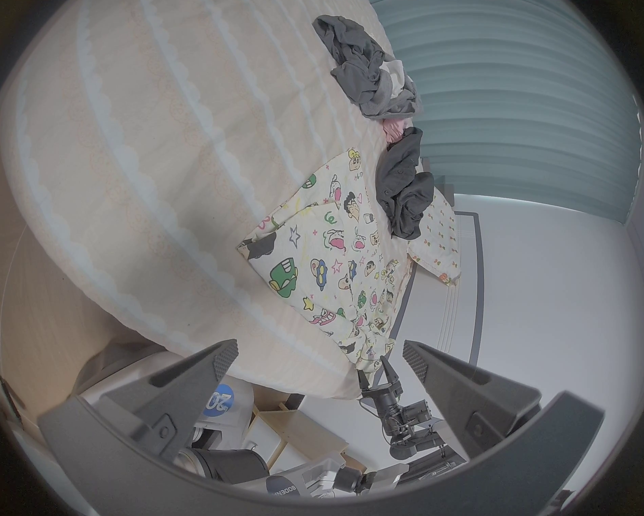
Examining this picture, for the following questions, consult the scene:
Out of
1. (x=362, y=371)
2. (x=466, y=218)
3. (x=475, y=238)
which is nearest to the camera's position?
(x=362, y=371)

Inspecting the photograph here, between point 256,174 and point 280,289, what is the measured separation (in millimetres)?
133

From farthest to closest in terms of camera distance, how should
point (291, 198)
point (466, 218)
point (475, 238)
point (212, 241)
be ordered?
point (466, 218)
point (475, 238)
point (291, 198)
point (212, 241)

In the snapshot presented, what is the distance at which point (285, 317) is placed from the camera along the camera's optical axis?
0.241 meters

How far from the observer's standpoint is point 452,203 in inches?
48.26

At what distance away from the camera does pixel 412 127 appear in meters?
0.452

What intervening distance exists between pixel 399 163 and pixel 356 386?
73.2cm

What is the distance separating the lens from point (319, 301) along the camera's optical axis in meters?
0.280

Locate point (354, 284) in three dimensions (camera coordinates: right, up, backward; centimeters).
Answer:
(7.3, -5.9, -39.5)

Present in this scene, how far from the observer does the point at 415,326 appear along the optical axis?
2.730 ft

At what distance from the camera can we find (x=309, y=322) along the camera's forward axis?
0.885 ft

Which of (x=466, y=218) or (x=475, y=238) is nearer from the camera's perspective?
(x=475, y=238)

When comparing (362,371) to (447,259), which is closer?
(362,371)

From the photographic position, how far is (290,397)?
847 mm

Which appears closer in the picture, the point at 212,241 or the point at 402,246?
the point at 212,241

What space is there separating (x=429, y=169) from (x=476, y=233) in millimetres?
663

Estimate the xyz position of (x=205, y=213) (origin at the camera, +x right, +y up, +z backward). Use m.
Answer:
(-0.106, 0.041, -0.140)

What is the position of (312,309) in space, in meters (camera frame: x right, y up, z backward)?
(-0.013, -0.072, -0.241)

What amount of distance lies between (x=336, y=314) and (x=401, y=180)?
37.0cm

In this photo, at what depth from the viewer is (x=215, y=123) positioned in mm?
125

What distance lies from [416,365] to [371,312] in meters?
0.447

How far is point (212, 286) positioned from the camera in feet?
0.512

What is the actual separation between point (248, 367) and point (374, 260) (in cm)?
37.4
